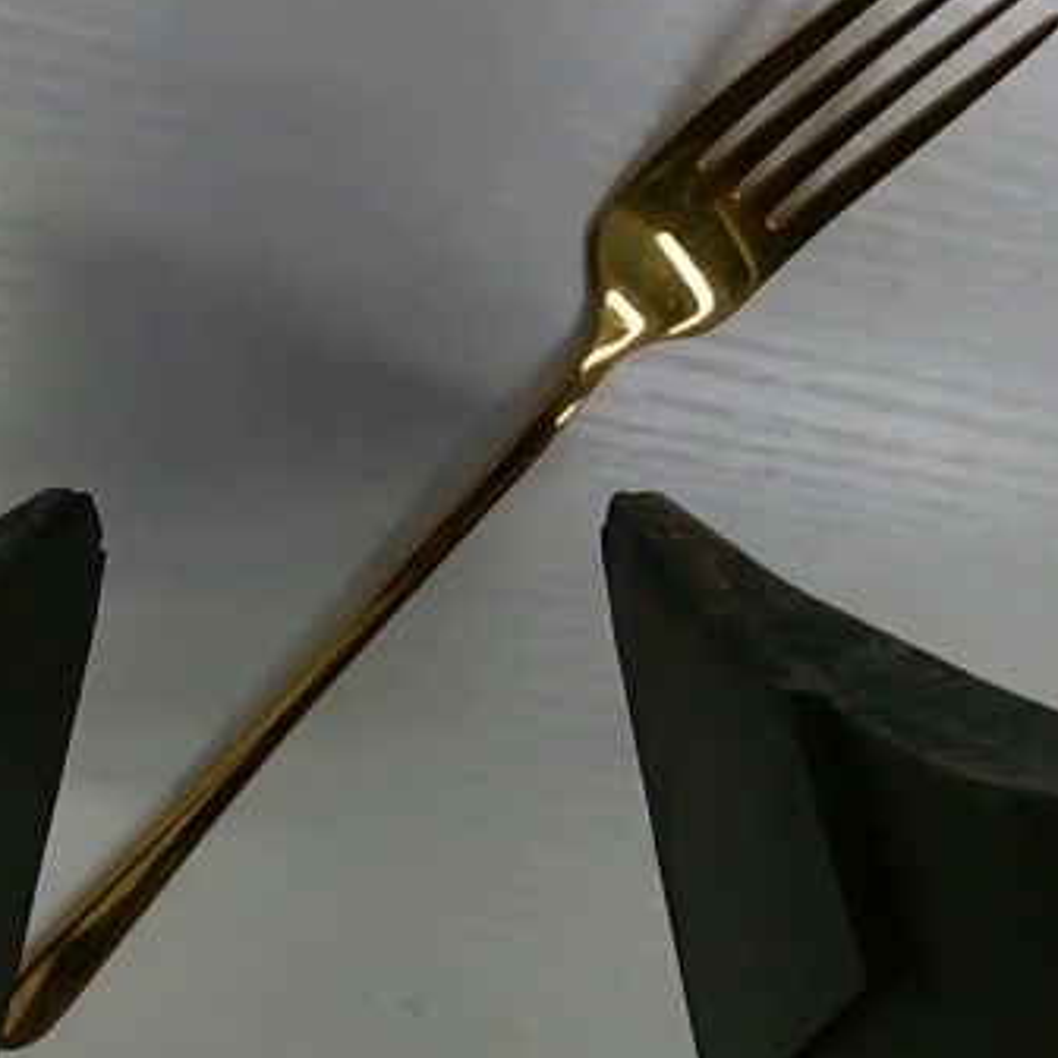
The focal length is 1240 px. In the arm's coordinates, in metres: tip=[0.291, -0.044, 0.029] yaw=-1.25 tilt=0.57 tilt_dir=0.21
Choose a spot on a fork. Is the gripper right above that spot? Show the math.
Fork: at (741, 187)
Where the gripper would land: (343, 461)
Offset right in the image ~ 0.050 m
Offset up in the image ~ 0.036 m
Image right, in the arm's axes = (cos(yaw), sin(yaw)) = (cos(-1.25), sin(-1.25)) = (0.315, -0.949)
Image up, in the arm's axes = (-sin(yaw), cos(yaw)) = (0.949, 0.315)
Move = offset right * image right + offset up * image up = 0.050 * (0.315, -0.949) + 0.036 * (0.949, 0.315) = (0.050, -0.036) m
Goal = tip + move = (0.291, -0.044) + (0.050, -0.036) = (0.341, -0.080) m
Distance to move = sqrt(0.050**2 + (-0.036)**2) = 0.062 m
Lined up (within 0.02 m)? 0.062 >= 0.02, so no
